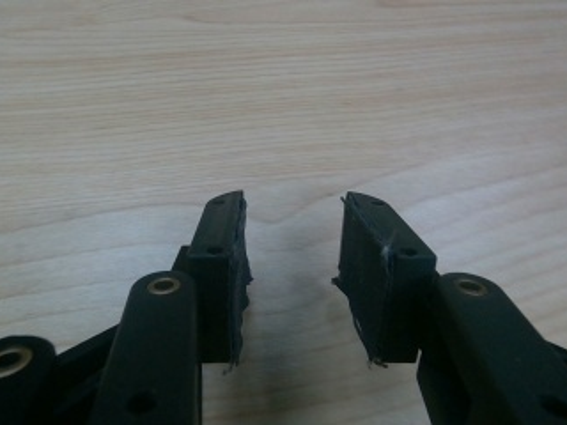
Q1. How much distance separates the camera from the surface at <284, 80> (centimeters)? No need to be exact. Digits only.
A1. 16

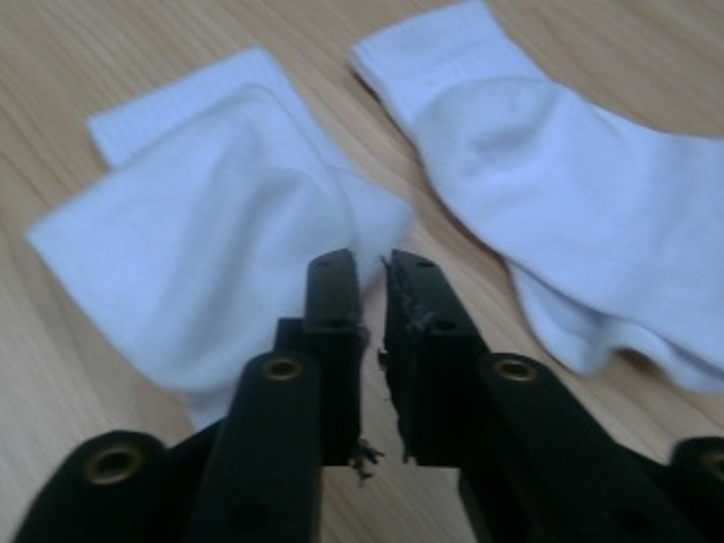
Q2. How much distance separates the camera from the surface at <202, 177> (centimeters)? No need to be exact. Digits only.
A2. 13

